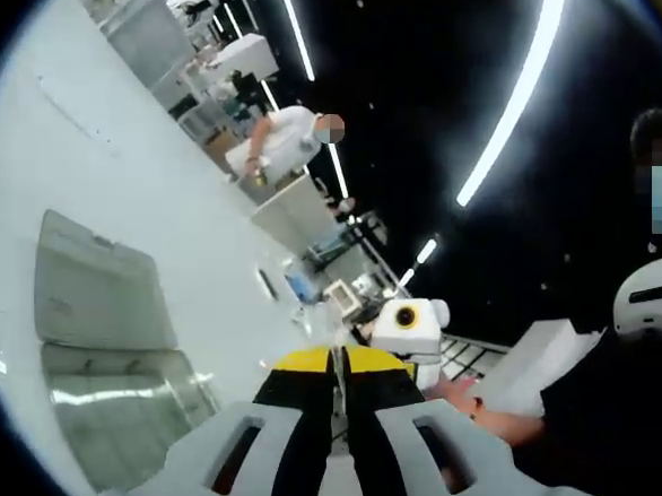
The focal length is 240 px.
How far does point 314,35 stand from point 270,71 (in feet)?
5.10

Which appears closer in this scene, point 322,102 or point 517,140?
point 517,140

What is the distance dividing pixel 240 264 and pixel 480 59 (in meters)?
2.60

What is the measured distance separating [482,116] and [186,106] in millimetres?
3320

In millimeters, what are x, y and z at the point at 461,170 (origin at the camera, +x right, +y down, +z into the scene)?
(1701, -1008, 2683)

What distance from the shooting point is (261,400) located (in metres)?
0.06

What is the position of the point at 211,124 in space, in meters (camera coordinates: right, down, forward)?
(-1.540, -1.567, 2.514)

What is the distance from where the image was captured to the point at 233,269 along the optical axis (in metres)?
0.58

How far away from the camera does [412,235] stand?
4813 millimetres

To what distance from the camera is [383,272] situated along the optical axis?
5659 mm

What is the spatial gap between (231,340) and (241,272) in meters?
0.28

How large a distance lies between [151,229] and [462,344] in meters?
5.64

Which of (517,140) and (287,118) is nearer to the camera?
(287,118)

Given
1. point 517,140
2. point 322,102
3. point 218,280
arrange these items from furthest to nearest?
point 322,102
point 517,140
point 218,280

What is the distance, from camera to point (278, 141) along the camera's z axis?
1.44 meters

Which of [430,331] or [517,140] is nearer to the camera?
[430,331]

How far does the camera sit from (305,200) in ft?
4.26

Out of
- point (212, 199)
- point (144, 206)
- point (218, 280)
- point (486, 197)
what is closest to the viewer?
point (144, 206)

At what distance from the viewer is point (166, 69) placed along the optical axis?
66.7 cm

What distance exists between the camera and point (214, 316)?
369 mm

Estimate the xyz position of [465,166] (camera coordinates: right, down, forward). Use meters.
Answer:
(1.712, -1.023, 2.575)

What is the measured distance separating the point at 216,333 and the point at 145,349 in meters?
0.19

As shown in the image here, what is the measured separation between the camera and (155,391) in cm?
16.1
